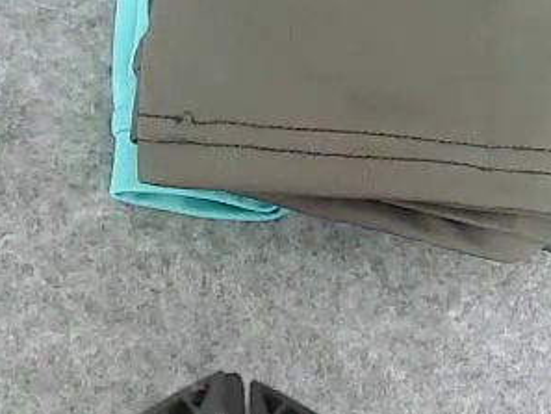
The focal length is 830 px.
> Pick the nearer of the spot at pixel (321, 329) and the spot at pixel (290, 169).
spot at pixel (290, 169)
> The brown shirt seen at (399, 4) — depth? Use millimetres. No need to be exact.
243
> Could you tell me how far apart the spot at pixel (321, 407) and the brown shirt seen at (399, 4) really are? Use millimetres. No need to be exact.
126
> Tell me how far into the scene the spot at pixel (197, 396) sits, measured from the camera. Use millimetres. No need to be exact.
133
> Based on this photo, what's the distance between the spot at pixel (538, 281) and the spot at pixel (290, 169)? Use millimetres. No need to be exact.
114
